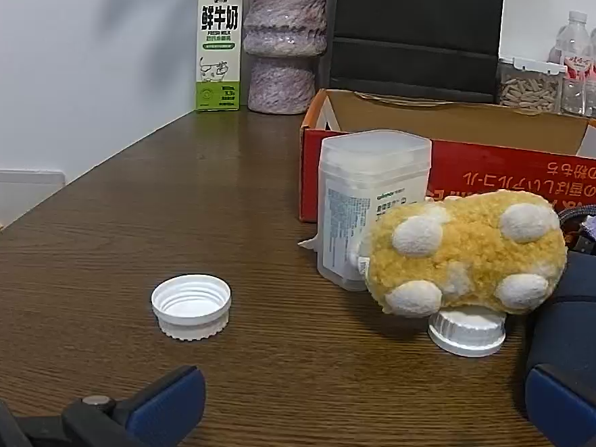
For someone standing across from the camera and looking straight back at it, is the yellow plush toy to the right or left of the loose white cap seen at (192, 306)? left
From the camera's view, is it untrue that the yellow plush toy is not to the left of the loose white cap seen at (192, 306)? no
